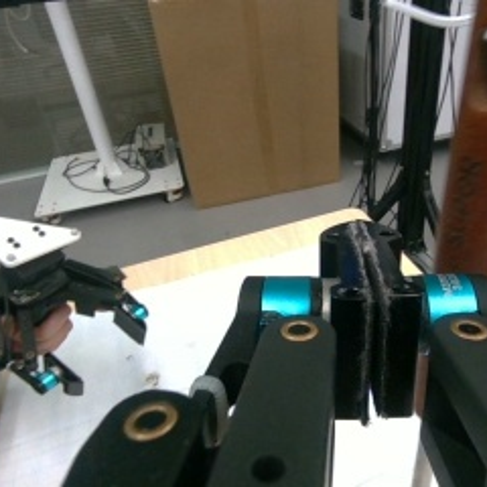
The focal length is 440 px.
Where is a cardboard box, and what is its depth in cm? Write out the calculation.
Pixel: (248, 92)
Edge pixels: (170, 104), (337, 102)
Size in the image = sqrt((337 - 170)**2 + (104 - 102)**2) = 167 px
Real size ~ 72.8 cm
Distance = focal length * real size / size in the image = 440 * 72.8 / 167 = 191.8 cm
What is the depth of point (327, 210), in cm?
200.9
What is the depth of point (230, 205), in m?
2.079
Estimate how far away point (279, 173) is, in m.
2.114
